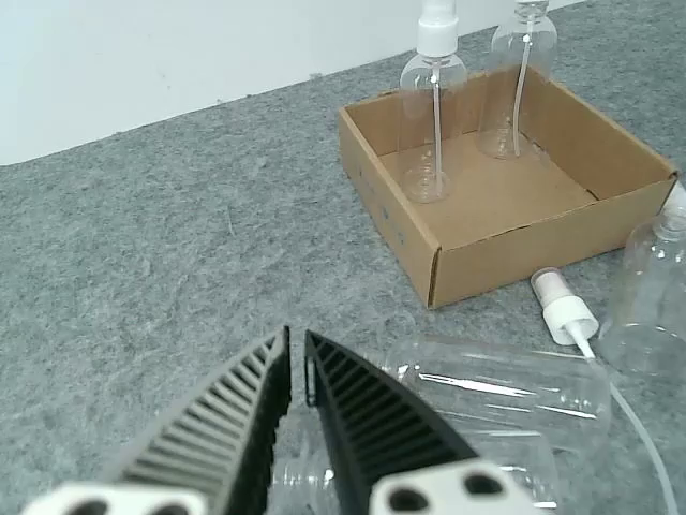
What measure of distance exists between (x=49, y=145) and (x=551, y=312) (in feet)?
1.78

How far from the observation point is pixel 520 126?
0.44m

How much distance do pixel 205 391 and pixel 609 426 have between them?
9.94 inches

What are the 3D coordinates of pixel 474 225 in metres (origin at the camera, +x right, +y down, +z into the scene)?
(0.109, -0.029, 0.394)

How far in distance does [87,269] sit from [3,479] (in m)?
0.17

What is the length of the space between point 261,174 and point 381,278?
7.25 inches

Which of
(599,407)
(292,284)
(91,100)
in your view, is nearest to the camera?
(599,407)

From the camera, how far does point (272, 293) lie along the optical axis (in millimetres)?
377

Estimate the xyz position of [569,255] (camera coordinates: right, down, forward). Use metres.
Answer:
(0.159, -0.004, 0.338)

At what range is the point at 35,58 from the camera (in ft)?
1.60

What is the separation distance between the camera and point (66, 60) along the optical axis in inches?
19.73

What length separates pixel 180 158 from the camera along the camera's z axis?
510 mm

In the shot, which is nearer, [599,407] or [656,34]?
[599,407]

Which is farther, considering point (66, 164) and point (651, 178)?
point (66, 164)

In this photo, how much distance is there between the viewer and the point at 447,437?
3.51 inches

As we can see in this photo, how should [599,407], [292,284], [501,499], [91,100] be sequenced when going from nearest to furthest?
1. [501,499]
2. [599,407]
3. [292,284]
4. [91,100]

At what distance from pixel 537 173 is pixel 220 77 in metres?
0.38

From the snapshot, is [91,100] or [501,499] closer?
[501,499]

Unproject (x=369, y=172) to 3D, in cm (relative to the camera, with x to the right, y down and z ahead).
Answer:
(2.2, -7.0, 37.6)

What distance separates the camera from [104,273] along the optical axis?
414mm

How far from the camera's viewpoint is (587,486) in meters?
0.25

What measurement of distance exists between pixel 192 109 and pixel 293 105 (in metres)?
0.13

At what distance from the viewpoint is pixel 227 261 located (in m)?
0.41
